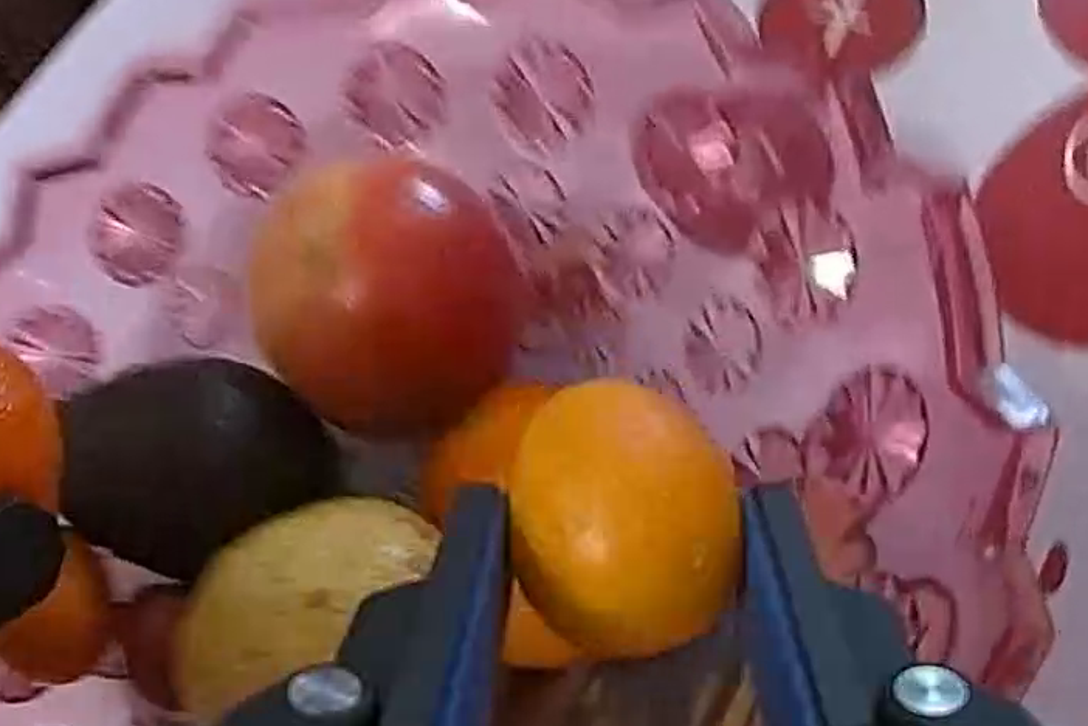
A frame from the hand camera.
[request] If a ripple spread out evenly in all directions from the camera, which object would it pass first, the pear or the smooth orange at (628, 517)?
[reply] the smooth orange
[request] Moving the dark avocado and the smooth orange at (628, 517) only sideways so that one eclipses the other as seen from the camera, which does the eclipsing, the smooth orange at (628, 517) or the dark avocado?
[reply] the smooth orange
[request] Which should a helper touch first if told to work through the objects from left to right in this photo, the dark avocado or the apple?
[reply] the dark avocado
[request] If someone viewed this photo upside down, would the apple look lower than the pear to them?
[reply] yes
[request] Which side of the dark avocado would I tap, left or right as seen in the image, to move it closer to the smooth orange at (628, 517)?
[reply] left
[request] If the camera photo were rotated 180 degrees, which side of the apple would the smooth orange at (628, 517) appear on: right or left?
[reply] left
